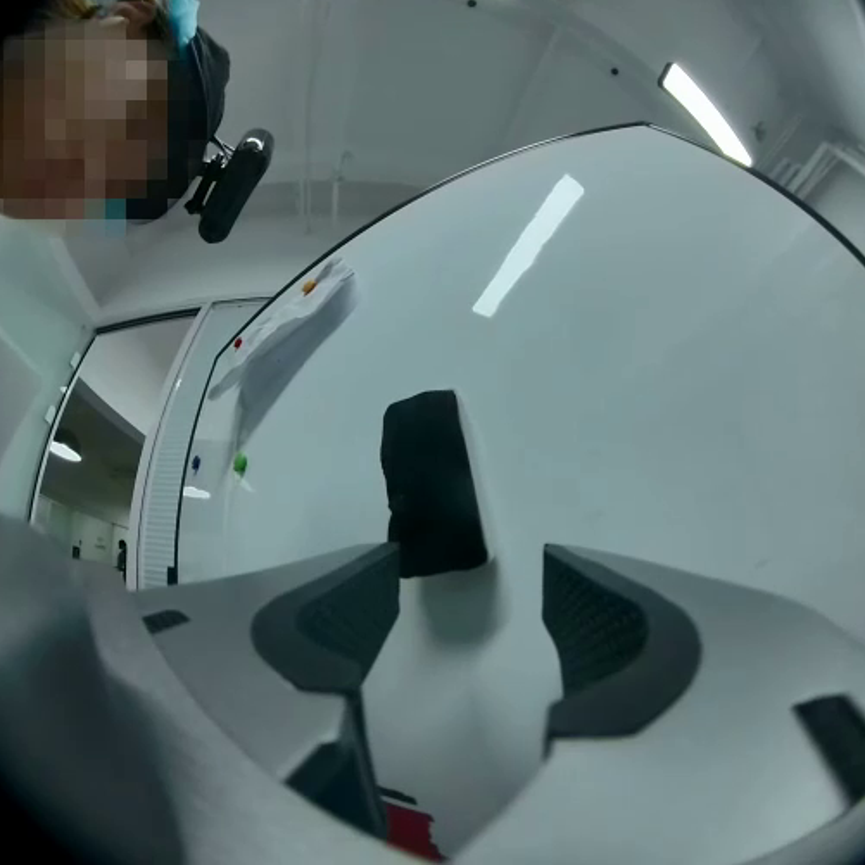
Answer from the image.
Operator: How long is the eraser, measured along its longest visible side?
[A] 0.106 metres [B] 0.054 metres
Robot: [A]
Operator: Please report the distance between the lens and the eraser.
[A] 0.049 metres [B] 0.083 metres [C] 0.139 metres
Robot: [C]
